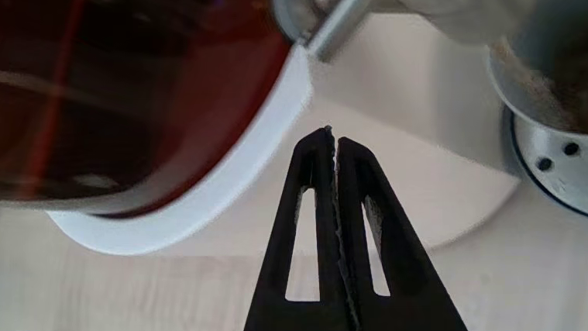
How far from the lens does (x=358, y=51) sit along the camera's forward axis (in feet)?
0.544

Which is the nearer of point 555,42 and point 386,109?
point 386,109

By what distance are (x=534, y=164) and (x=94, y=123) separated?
23.4 centimetres

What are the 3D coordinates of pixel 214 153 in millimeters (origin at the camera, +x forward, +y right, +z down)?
(157, -25, -4)

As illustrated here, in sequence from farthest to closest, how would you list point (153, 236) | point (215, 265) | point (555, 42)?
1. point (215, 265)
2. point (555, 42)
3. point (153, 236)

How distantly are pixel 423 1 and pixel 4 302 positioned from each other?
2.646 ft

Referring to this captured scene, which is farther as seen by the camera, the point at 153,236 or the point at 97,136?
the point at 153,236

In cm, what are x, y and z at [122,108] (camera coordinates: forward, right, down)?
(13.7, -4.7, -1.6)

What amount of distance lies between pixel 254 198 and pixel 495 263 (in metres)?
0.224

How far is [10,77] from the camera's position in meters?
0.113

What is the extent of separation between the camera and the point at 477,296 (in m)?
0.330

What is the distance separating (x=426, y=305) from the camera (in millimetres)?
84

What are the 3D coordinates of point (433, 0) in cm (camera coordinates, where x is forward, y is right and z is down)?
(11.3, 3.1, -3.7)

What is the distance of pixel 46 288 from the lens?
2.171 ft

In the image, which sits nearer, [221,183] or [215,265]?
[221,183]

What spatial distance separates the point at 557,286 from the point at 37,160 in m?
0.293

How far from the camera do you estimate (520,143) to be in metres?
0.282

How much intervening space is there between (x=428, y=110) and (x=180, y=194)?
106 millimetres

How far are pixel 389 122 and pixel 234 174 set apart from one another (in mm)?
60

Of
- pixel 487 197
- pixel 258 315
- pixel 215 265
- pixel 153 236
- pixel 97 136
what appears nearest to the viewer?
pixel 258 315

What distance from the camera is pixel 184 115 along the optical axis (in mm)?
149

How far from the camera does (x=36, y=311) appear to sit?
0.671m

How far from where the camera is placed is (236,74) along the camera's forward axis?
0.148m
